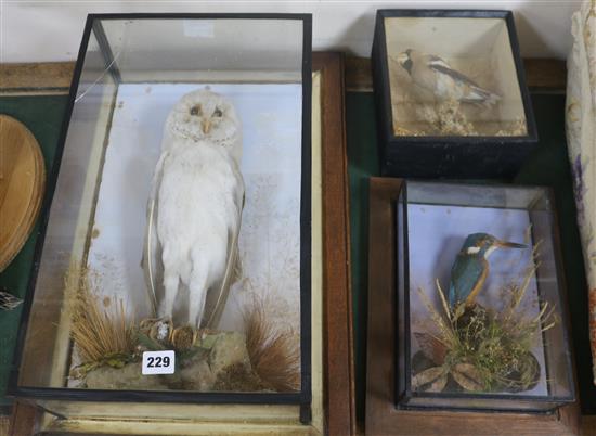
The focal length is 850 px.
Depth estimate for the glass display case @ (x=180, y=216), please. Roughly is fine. 43 in.
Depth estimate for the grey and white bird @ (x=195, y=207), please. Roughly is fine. 43 in.
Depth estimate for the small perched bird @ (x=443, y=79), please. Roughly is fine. 50 in.
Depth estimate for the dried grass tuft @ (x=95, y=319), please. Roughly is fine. 42 in.
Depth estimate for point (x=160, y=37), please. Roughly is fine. 47 in.
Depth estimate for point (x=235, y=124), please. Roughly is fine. 45 in.
